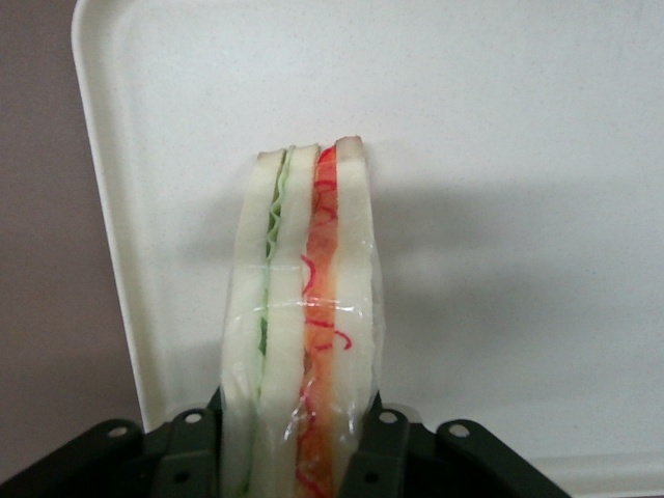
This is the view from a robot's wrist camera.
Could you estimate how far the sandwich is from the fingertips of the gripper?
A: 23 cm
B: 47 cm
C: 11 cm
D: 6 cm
D: 6 cm
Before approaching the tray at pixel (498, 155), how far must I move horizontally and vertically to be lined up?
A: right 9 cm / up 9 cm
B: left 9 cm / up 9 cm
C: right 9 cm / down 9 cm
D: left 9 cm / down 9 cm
A: right 9 cm / up 9 cm
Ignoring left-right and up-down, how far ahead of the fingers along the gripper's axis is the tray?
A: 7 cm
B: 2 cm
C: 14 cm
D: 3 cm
D: 3 cm
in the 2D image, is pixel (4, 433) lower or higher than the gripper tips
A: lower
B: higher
A: lower
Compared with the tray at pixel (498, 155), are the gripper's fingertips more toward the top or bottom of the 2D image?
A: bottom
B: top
A: bottom
